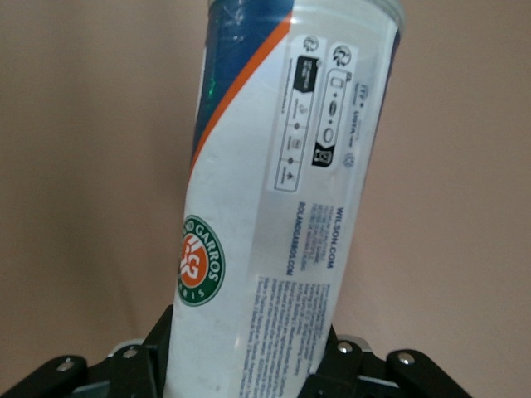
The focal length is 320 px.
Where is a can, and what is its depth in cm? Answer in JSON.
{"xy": [295, 74], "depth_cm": 9.2}
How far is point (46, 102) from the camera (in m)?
0.333
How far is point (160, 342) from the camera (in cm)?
12.1
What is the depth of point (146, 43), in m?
0.328
